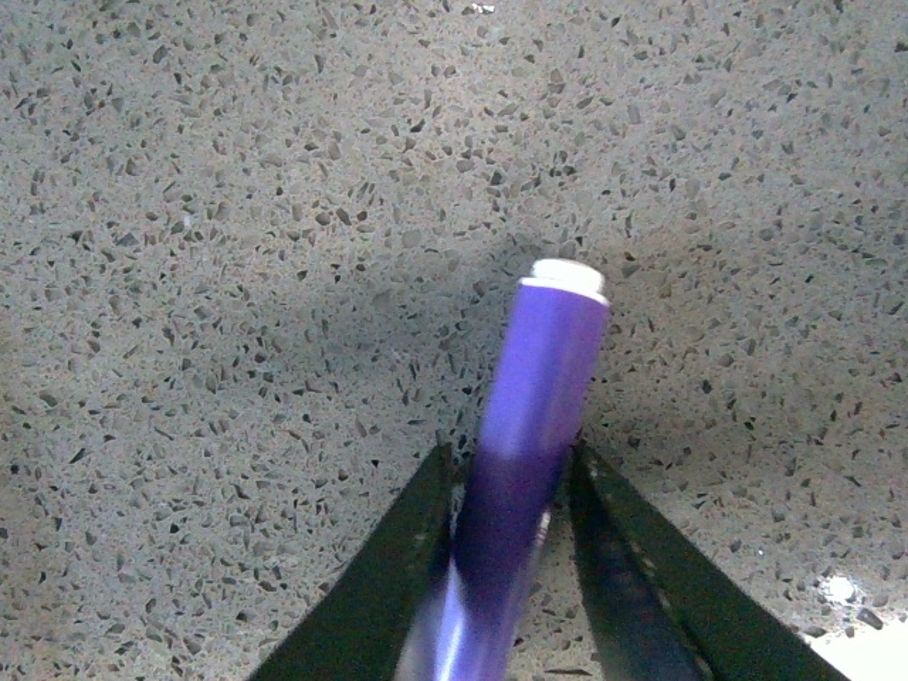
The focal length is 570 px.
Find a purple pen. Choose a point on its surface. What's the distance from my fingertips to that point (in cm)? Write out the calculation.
Where the fingertips would meet: at (502, 468), depth ≈ 10.2 cm
Purple pen: at (464, 630), depth ≈ 9.3 cm
Ahead = object depth − fingertip depth = 9.3 − 10.2 = -0.9 cm
Right of the fingertips ≈ -0.7 cm
Down from the fingertips ≈ 2.5 cm
Distance = √(ahead² + right² + down²) = √((-0.9)² + (-0.7)² + 2.5²) = 2.7 cm
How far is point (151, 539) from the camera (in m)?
0.105
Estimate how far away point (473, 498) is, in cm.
9.5
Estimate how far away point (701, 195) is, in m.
0.101
